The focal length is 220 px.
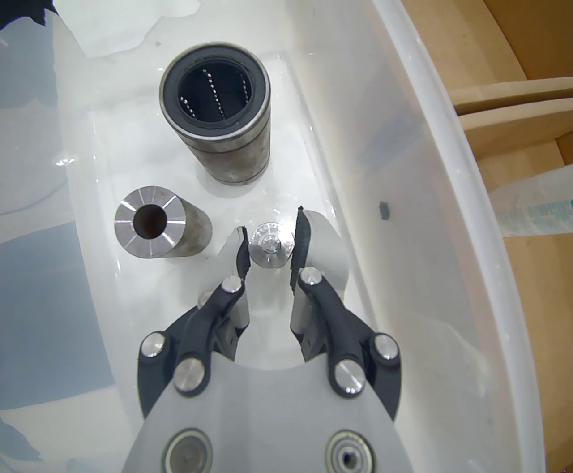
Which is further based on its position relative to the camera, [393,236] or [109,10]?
[109,10]

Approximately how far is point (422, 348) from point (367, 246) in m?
0.063

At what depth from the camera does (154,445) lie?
0.141ft

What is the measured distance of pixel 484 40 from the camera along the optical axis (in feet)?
0.589

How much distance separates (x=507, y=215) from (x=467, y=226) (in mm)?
115

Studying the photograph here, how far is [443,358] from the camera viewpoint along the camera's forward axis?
9.2cm

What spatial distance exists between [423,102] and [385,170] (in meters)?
0.034

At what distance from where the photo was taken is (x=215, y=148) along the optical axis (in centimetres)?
10.0

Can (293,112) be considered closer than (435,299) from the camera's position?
No

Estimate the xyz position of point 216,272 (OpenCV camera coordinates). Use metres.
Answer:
(-0.029, 0.021, 0.095)

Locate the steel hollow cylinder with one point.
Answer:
(161,228)

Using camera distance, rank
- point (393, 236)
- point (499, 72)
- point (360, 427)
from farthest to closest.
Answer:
point (499, 72)
point (393, 236)
point (360, 427)

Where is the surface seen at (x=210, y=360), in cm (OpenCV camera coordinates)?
(-2.0, 3.9, 6.1)

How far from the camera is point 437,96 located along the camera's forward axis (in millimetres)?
68

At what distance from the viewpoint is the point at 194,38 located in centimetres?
17.5

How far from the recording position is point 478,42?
179 millimetres

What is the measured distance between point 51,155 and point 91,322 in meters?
0.135

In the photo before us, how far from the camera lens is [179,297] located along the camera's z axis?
0.153 metres
